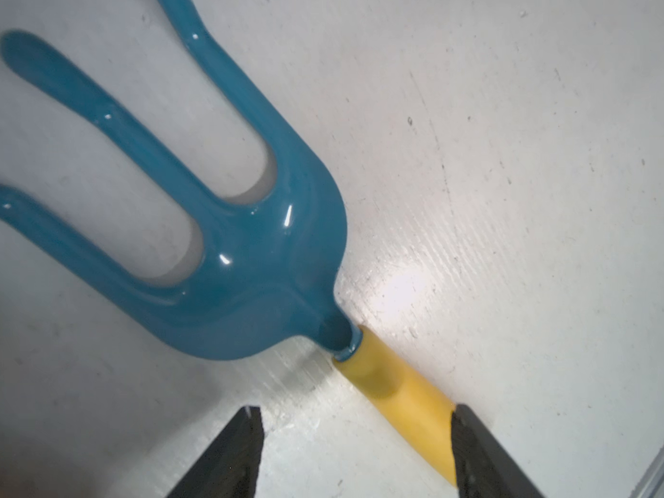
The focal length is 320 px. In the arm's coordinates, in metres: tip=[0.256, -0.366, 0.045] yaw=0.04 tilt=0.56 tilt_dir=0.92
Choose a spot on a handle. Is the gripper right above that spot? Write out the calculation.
Handle: at (404, 396)
Going straight down, the gripper lands at: (309, 371)
Offset right in the picture ~ 0.031 m
Offset up in the picture ~ -0.007 m
Picture right, in the arm's axes = (cos(yaw), sin(yaw)) = (cos(0.04), sin(0.04)) = (0.999, 0.040)
Picture up, in the arm's axes = (-sin(yaw), cos(yaw)) = (-0.040, 0.999)
Move = offset right * picture right + offset up * picture up = 0.031 * (0.999, 0.040) + (-0.007) * (-0.040, 0.999) = (0.031, -0.006) m
Goal = tip + move = (0.256, -0.366) + (0.031, -0.006) = (0.287, -0.372) m
Distance to move = sqrt(0.031**2 + (-0.006)**2) = 0.032 m
Lined up (within 0.02 m)? 0.032 >= 0.02, so no
